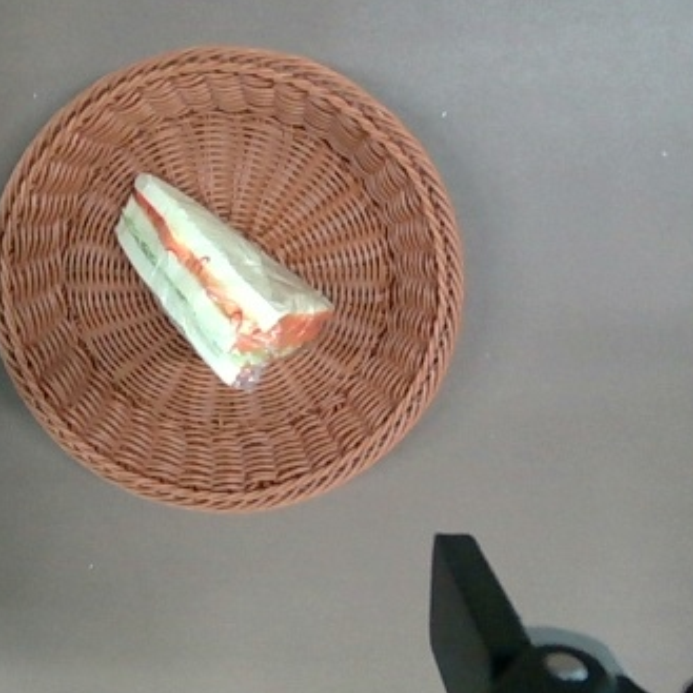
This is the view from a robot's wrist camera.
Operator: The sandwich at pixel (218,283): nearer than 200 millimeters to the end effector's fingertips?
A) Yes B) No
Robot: B) No
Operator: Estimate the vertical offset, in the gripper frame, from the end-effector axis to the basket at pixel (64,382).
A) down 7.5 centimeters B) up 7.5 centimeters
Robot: A) down 7.5 centimeters
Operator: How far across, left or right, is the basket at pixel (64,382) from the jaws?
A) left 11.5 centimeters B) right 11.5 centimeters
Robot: A) left 11.5 centimeters
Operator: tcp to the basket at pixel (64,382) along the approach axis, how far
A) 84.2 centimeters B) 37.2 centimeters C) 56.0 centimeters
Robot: B) 37.2 centimeters
